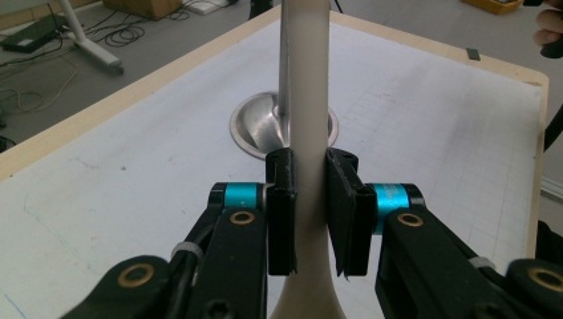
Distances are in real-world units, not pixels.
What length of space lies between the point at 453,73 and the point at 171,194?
1.646 ft

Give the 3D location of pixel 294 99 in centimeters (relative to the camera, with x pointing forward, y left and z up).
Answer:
(9.2, -0.4, 1.9)

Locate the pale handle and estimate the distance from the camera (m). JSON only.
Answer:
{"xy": [308, 133], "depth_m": 0.090}

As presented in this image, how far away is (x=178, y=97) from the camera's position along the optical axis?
0.432m

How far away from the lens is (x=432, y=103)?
0.446 m

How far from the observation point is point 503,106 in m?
0.448

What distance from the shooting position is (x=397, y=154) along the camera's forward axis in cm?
36.9

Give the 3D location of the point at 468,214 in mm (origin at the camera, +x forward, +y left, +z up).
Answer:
(314, -204, -60)

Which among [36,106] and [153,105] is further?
[36,106]

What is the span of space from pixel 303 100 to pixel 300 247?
0.047 metres

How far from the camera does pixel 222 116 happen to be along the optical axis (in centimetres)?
40.7

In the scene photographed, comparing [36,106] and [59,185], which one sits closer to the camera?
[59,185]

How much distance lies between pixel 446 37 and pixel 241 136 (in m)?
2.206

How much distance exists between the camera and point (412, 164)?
35.9 cm

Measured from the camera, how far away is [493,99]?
1.511 ft

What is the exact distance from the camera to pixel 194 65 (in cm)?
49.0

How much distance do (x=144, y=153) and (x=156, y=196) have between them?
0.070 metres

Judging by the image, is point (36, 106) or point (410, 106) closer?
point (410, 106)
